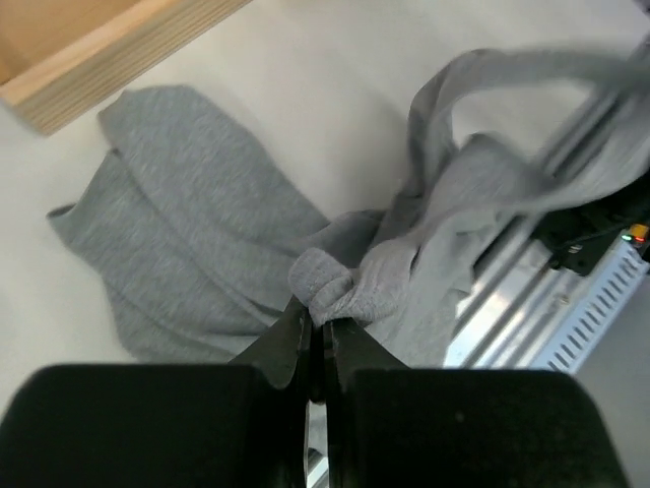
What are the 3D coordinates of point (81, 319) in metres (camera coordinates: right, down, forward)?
(-0.189, 0.056, 0.303)

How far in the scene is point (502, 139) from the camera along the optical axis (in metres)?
0.41

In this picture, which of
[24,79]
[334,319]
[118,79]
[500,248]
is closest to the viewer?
[334,319]

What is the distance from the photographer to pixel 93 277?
1.019 feet

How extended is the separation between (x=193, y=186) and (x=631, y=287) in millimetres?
436

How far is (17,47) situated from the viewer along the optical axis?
327 mm

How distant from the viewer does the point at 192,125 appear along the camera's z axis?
31.6 cm

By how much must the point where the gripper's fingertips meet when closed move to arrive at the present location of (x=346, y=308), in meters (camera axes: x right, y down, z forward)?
(0.008, -0.002, -0.033)

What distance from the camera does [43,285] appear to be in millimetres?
303

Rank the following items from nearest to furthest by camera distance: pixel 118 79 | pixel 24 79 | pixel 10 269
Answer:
pixel 24 79
pixel 10 269
pixel 118 79

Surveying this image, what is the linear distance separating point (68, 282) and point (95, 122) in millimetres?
136

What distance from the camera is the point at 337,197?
36.0cm

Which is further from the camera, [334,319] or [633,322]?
[633,322]

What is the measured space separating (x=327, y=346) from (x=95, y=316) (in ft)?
0.92

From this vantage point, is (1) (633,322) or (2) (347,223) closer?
(2) (347,223)

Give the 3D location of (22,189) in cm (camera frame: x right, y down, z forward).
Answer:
(-24.3, -4.6, 31.3)

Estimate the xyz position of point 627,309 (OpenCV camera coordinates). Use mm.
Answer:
(305, 63, 397)

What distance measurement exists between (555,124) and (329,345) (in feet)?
1.44

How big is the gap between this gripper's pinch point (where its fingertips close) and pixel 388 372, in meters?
0.12

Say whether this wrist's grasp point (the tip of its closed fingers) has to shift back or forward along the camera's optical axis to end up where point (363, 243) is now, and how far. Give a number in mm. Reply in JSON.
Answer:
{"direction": "forward", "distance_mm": 173}

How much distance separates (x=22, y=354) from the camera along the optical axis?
0.29m

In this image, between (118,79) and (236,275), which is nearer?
(236,275)

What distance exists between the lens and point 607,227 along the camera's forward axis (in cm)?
38.4

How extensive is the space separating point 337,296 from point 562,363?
1.130 ft

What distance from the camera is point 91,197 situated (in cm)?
31.4

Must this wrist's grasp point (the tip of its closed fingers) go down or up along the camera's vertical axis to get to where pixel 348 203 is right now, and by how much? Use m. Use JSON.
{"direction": "up", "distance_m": 0.059}

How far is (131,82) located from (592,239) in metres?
0.46
